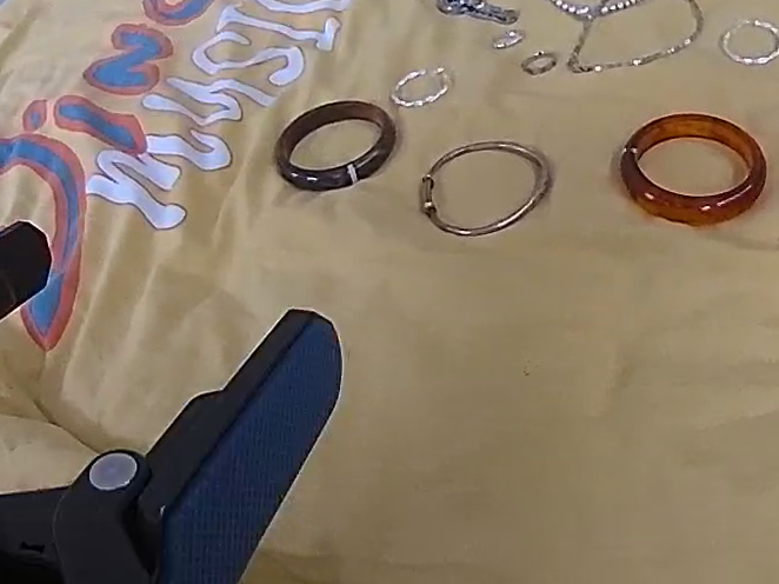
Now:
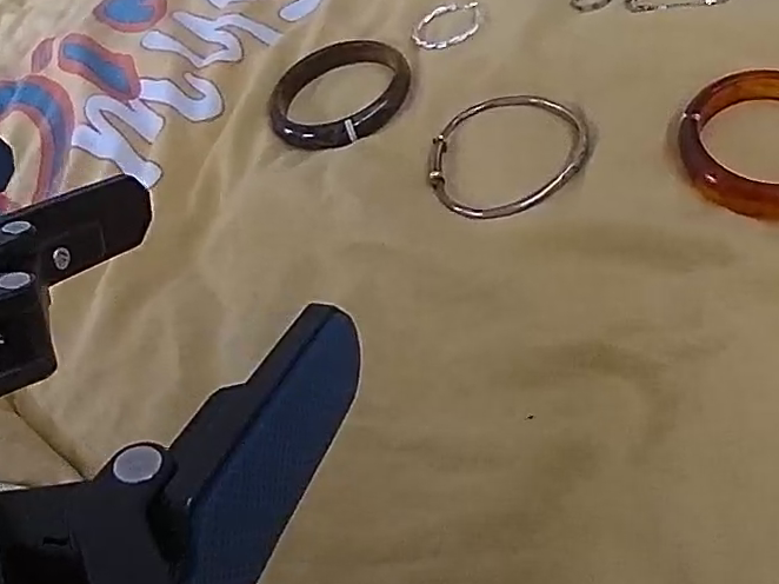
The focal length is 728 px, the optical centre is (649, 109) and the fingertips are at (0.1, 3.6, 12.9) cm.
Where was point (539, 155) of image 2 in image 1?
[510, 186]
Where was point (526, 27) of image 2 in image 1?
[488, 87]
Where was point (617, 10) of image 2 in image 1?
[561, 71]
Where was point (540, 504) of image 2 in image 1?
[534, 443]
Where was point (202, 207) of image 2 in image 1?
[226, 239]
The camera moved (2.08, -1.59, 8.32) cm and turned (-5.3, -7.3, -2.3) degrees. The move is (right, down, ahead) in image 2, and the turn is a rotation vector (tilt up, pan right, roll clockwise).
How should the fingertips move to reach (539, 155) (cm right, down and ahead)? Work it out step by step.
Match in image 1: (510, 186)
Lens distortion: small
With the camera's turn undone = (510, 186) rotated by (5.3, 7.3, 2.3) degrees = (603, 114)
Parallax in x = 603 - 539 = 64 px
Pixels from centre = 603 - 649 = -46 px
Depth = (focal length × move right - pixels from centre × move ahead) / parallax = (728 × 2.08 - (-46) × 8.32) / 64 = (1514.24 - (-382.72)) / 64 = 1896.96 / 64 = 29.6 cm
Right of the camera = (x - centre x) × depth / focal length = (539 - 649) × 29.6 / 728 = -4.5 cm
Down from the camera = (y - centre y) × depth / focal length = (155 - 109) × 29.6 / 728 = 1.9 cm
Offset = (right, down, depth) - fingertips = (-4.5, 1.9, 29.6) - (0.1, 3.6, 12.9) = (-4.6, -1.7, 16.7) cm
Between the fingers? no
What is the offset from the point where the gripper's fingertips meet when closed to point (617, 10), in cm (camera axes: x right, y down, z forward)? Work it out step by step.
Match in image 1: (561, 71)
Lens distortion: small
With the camera's turn undone = (561, 71) rotated by (5.3, 7.3, 2.3) degrees = (657, 2)
Parallax in x = 657 - 617 = 40 px
Pixels from centre = 657 - 649 = 8 px
Depth = (focal length × move right - pixels from centre × move ahead) / parallax = (728 × 2.08 - 8 × 8.32) / 40 = (1514.24 - 66.56) / 40 = 1447.68 / 40 = 36.2 cm
Right of the camera = (x - centre x) × depth / focal length = (617 - 649) × 36.2 / 728 = -1.6 cm
Down from the camera = (y - centre y) × depth / focal length = (10 - 109) × 36.2 / 728 = -4.9 cm
Offset = (right, down, depth) - fingertips = (-1.6, -4.9, 36.2) - (0.1, 3.6, 12.9) = (-1.7, -8.5, 23.3) cm
Between the fingers? no
